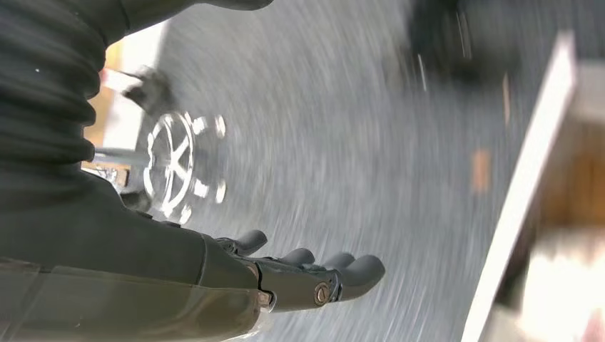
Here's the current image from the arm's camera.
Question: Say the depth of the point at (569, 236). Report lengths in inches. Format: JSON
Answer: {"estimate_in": 13.8}

